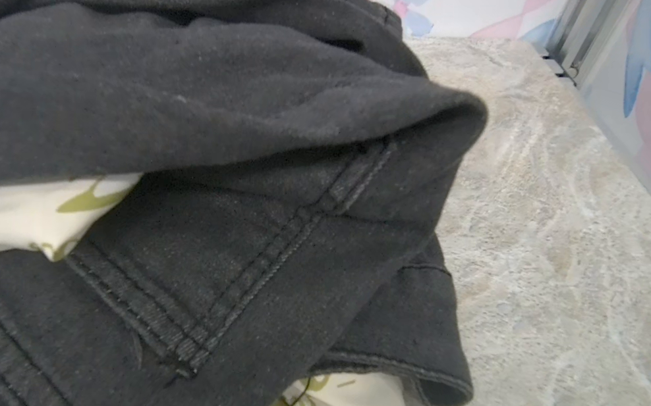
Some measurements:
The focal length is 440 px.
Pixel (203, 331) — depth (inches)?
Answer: 4.7 in
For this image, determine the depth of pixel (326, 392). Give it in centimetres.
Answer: 14.7 cm
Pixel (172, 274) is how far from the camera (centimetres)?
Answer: 12.5 cm
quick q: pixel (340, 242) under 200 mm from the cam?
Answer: yes
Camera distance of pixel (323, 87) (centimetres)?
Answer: 12.6 cm
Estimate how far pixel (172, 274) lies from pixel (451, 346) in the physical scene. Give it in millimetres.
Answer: 104 mm
